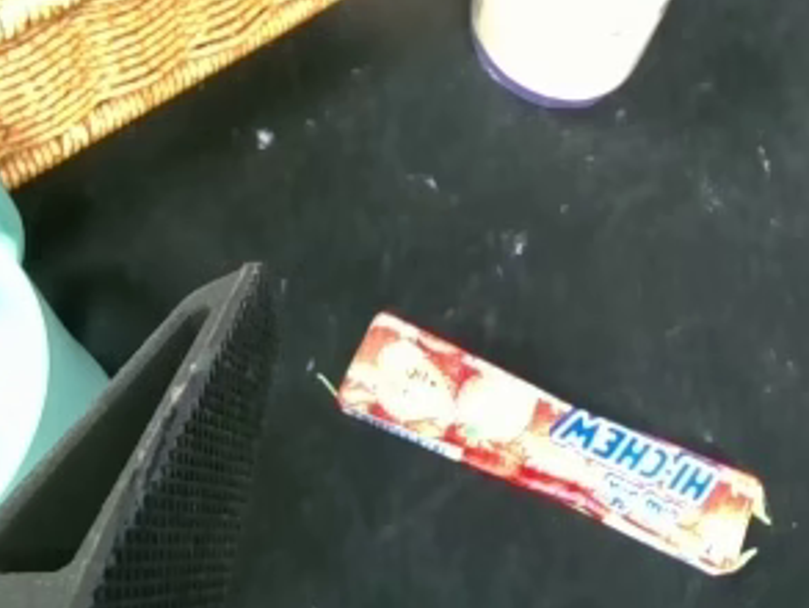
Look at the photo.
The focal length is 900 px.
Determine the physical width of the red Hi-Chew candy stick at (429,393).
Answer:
27 mm
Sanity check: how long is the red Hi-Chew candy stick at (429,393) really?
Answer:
124 mm
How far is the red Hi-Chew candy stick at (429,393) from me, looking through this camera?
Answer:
258 mm
